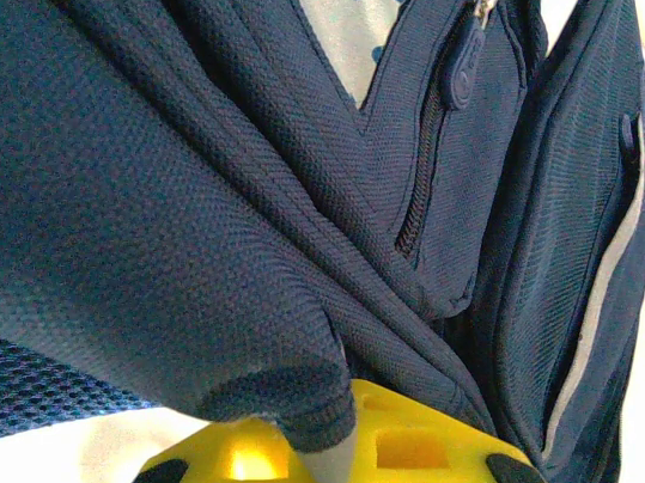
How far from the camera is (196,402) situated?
0.066 m

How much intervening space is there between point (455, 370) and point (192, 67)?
0.347 ft

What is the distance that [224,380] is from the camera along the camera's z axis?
6.5cm

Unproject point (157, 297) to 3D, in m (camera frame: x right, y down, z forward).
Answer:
(-0.022, 0.007, 0.062)

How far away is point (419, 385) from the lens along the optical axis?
4.65 inches

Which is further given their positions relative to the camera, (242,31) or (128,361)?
(242,31)

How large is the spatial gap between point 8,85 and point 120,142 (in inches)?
0.53

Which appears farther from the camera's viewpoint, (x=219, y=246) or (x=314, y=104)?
(x=314, y=104)

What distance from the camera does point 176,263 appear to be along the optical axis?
6.3cm

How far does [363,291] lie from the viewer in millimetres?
106

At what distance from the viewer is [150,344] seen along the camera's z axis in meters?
0.063

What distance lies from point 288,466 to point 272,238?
39 mm

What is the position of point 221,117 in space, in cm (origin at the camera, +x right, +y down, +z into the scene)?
(-1.8, -2.2, 8.4)

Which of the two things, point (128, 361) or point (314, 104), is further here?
point (314, 104)

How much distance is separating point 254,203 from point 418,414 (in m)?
0.046

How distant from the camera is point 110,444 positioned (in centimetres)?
16.7

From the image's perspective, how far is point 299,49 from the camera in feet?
0.333

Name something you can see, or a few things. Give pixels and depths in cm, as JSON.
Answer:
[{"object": "student bag", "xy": [187, 185], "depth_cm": 6.7}]
